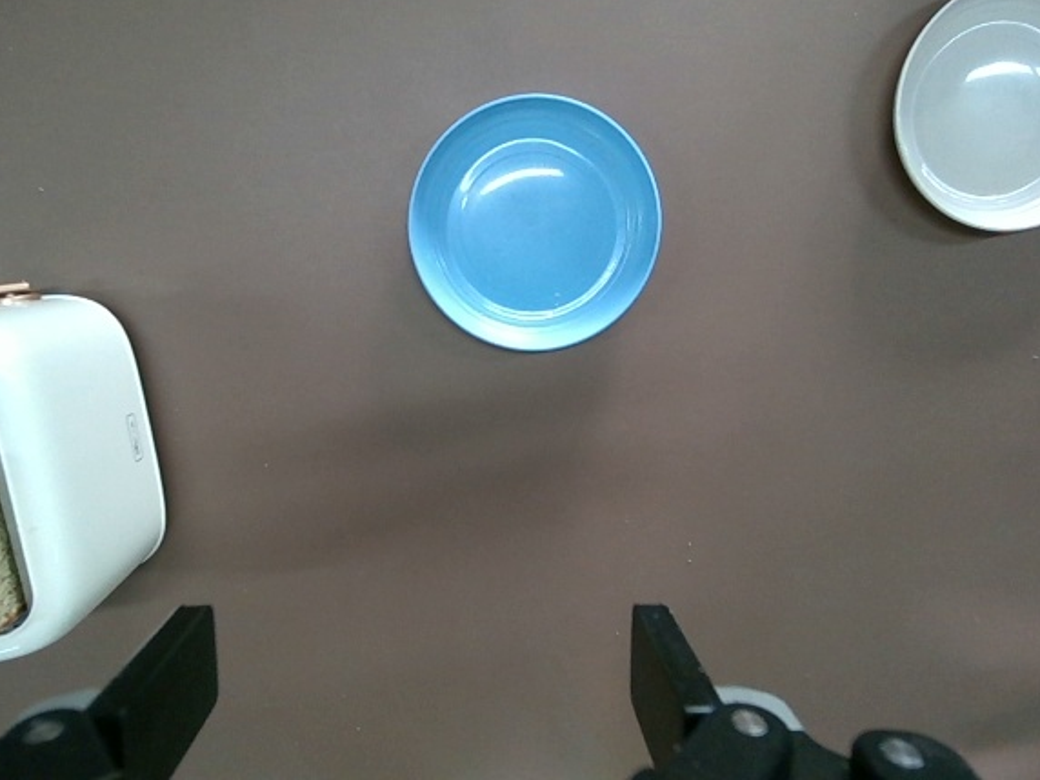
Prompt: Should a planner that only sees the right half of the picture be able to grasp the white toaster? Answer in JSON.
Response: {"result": "no"}

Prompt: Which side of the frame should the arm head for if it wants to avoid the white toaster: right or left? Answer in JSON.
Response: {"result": "right"}

